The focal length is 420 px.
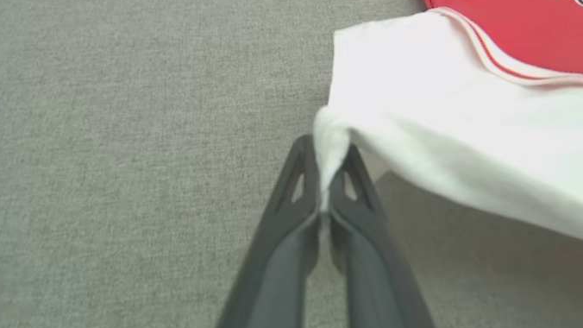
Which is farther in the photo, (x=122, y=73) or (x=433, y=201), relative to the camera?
(x=122, y=73)

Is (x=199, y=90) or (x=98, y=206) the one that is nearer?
(x=98, y=206)

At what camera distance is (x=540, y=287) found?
0.153m

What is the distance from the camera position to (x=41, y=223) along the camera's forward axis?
0.554 feet

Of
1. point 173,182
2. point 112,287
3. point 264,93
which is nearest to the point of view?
point 112,287

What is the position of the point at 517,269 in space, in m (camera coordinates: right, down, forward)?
(0.084, 0.039, 0.157)

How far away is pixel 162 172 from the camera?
0.179m

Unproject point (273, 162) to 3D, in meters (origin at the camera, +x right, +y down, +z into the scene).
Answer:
(-0.007, -0.001, 0.181)

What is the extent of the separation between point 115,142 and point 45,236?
0.046m

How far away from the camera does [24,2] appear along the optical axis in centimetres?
25.1

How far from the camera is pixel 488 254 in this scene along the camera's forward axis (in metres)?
0.160

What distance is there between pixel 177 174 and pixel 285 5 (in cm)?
12.5

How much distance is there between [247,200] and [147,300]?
0.163ft

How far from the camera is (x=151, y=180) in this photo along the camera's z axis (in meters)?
0.177

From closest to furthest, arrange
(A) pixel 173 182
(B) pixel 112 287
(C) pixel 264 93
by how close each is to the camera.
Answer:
(B) pixel 112 287, (A) pixel 173 182, (C) pixel 264 93

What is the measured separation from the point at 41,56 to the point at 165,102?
8.0 centimetres

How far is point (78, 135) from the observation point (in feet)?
0.625

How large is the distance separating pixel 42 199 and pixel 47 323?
0.050 meters

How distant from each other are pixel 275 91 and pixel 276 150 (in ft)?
0.114

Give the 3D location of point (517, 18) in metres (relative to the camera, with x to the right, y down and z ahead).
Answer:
(0.126, -0.081, 0.222)

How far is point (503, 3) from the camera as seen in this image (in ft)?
0.760

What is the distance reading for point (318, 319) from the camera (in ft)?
0.485

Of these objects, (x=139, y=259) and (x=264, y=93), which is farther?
(x=264, y=93)
